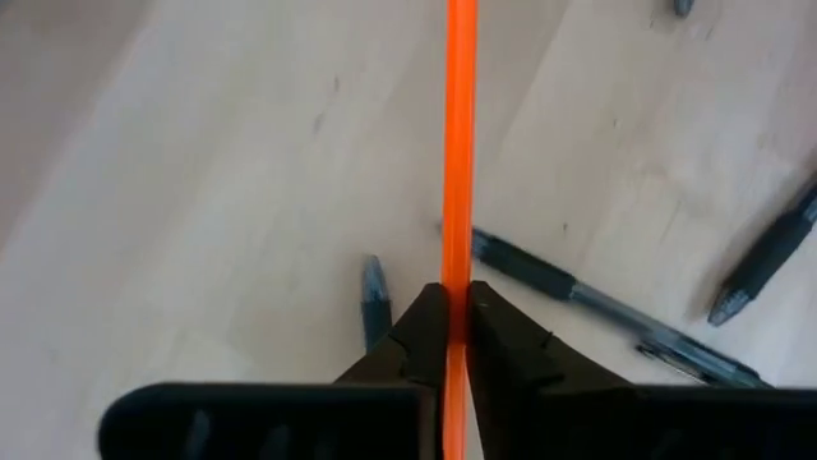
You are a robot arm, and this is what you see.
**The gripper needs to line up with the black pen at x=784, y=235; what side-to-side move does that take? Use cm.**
13.5 centimetres right

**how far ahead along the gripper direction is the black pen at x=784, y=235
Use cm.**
approximately 5.4 centimetres

